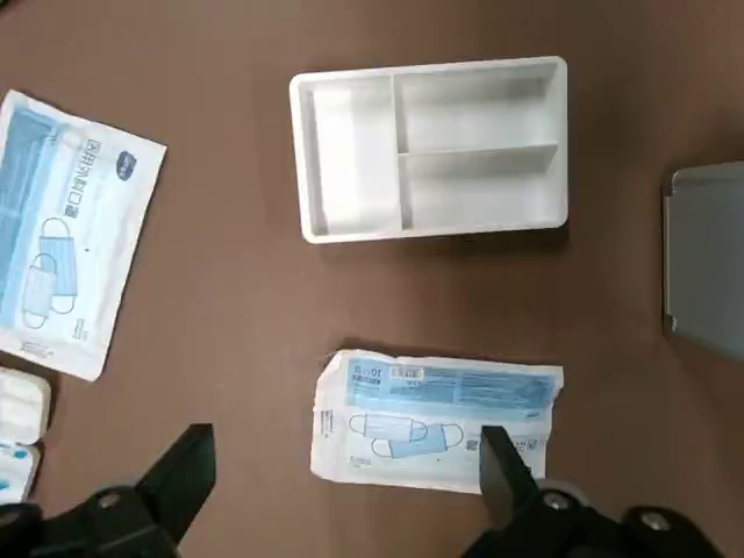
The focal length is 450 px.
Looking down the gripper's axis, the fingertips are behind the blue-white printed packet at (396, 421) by 27.8 cm.
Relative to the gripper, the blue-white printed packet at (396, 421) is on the right.
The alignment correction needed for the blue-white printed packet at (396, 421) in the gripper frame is 2.6 cm to the right and 12.0 cm down.
